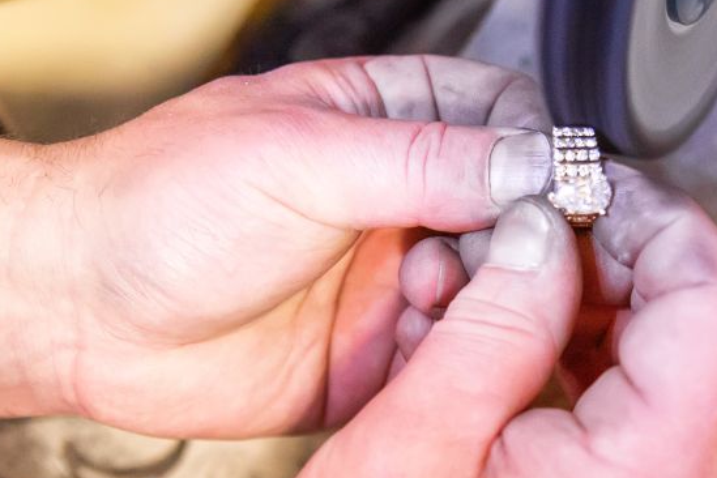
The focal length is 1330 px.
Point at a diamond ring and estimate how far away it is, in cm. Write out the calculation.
Position in the image: (577, 176)
Opposite edges: (570, 128), (585, 226)
Size in the image = sqrt((585 - 570)^2 + (226 - 128)^2) = 99 px
True size ≈ 2.4 cm
Distance = focal length * true size / size in the image = 1330 * 2.4 / 99 = 32.2 cm
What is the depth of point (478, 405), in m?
0.29
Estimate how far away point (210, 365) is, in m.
0.38
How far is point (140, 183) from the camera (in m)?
0.33
